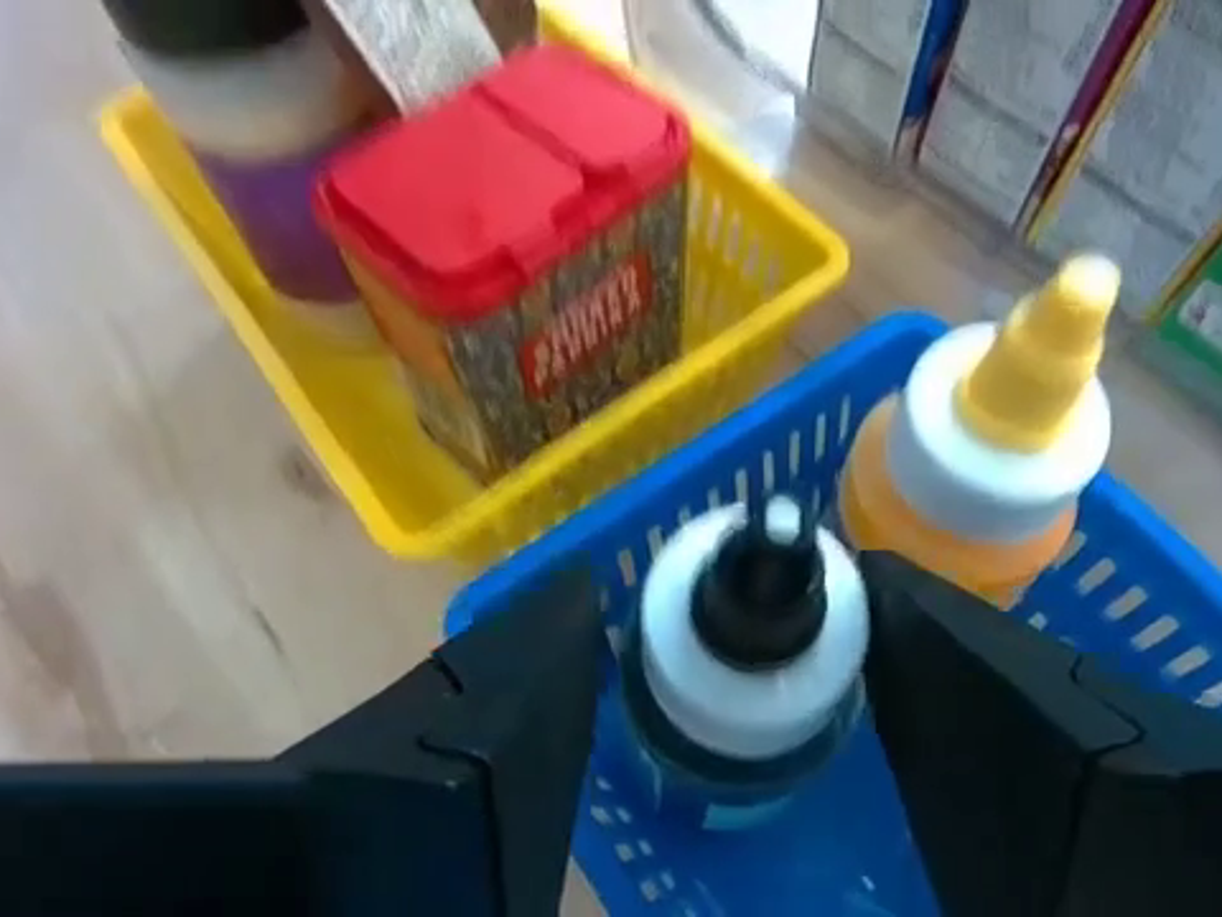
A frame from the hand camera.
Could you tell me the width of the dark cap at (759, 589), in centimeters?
Probably around 1.3 cm.
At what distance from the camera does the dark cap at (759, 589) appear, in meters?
Around 0.083 m.
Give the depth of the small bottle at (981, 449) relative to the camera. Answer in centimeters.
About 10.5 cm.
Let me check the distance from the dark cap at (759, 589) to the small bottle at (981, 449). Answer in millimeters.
It's about 40 mm.
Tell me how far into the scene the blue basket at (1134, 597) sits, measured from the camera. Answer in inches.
That's 6.0 in.
